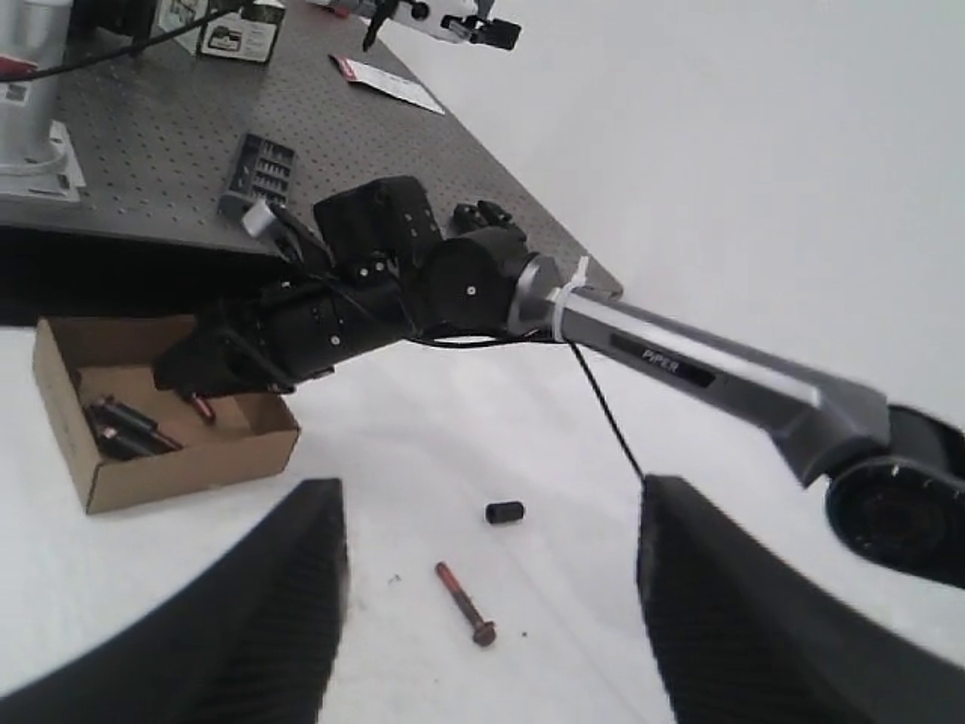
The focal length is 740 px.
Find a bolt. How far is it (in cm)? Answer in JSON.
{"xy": [484, 629], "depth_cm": 54.8}
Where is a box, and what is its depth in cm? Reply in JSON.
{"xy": [85, 358], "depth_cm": 59.6}
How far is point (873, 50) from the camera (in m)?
0.837
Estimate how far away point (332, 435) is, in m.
0.665
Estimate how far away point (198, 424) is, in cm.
60.3
